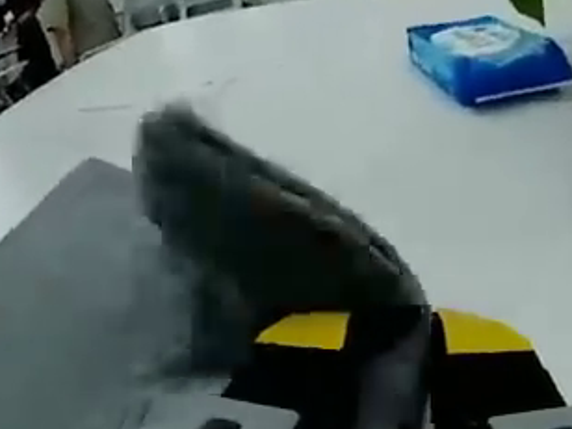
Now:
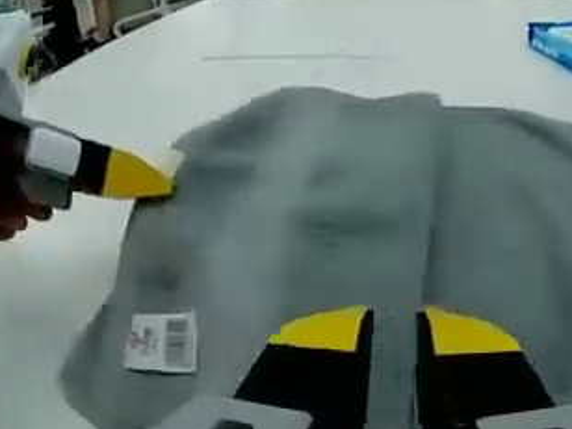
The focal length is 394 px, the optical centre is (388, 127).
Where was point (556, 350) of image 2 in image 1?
out of view
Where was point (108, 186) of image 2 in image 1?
out of view
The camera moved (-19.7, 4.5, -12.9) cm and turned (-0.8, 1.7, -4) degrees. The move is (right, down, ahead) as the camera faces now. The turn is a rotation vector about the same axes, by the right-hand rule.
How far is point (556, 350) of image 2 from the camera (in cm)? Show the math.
Match in image 1: out of view, so can't triangulate
Estimated depth ≈ 15.3 cm
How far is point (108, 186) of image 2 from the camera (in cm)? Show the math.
Match in image 1: out of view, so can't triangulate
Estimated depth ≈ 18.1 cm
